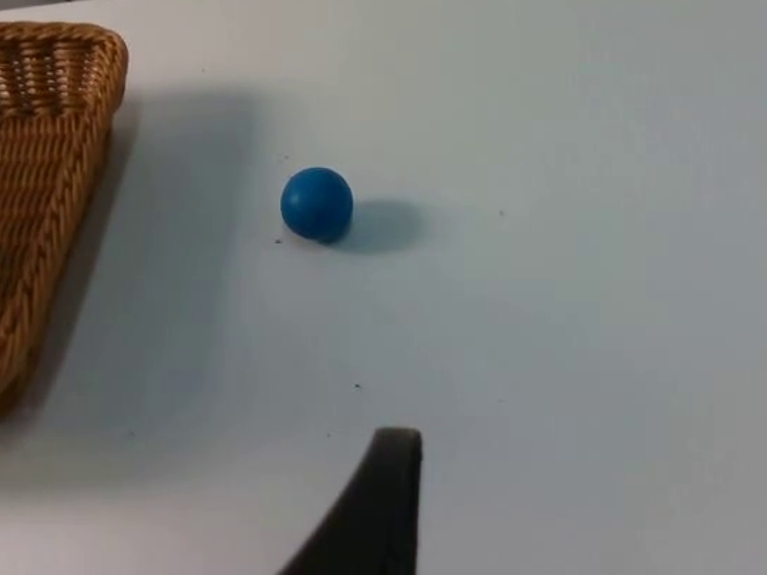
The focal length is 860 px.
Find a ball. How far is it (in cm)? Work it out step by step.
Position in the image: (315, 204)
Edges: (317, 167), (317, 241)
Span in pixels = 241 - 167 = 74 px
Actual span ≈ 4.1 cm
Distance from the camera = focal length · actual span / span in pixels = 860 · 4.1 / 74 = 47.6 cm
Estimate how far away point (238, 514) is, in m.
0.382
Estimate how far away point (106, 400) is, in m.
0.432
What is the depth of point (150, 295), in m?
0.475
